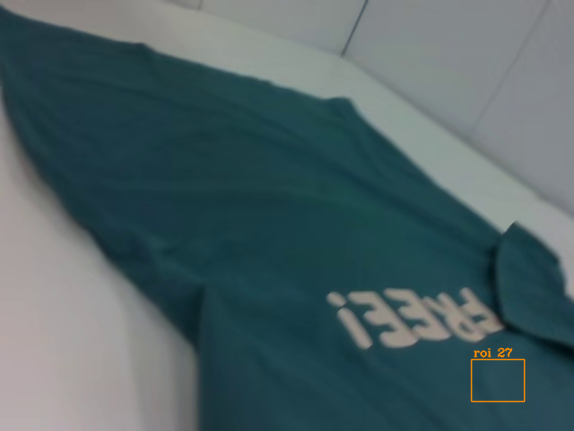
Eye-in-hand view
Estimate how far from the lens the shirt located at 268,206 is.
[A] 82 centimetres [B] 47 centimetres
B
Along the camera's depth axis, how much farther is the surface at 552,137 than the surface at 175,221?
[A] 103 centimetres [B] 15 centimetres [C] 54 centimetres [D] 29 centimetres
C
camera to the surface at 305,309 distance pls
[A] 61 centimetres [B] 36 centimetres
B
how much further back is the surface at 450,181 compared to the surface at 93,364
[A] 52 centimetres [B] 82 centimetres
A
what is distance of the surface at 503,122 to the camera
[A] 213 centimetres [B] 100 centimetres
B
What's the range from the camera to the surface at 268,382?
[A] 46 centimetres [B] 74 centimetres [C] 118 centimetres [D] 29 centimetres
D
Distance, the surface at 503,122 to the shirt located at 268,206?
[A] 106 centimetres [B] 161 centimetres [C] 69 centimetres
C
